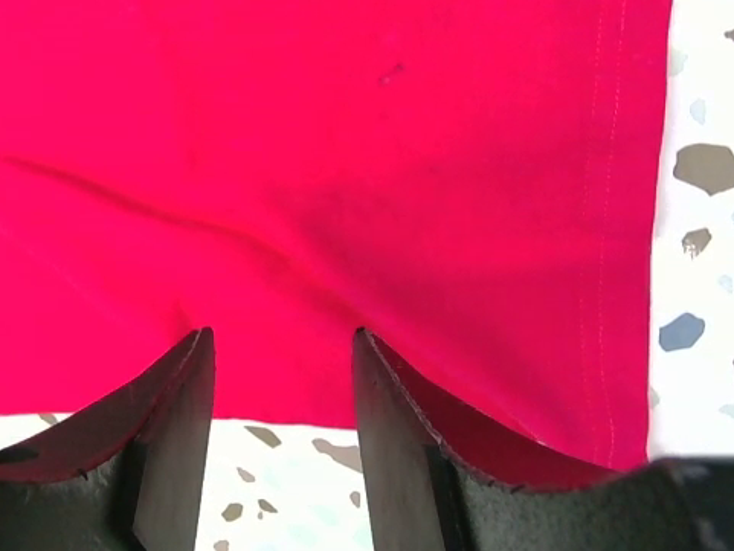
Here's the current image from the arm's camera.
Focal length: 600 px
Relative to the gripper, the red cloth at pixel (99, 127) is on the left.
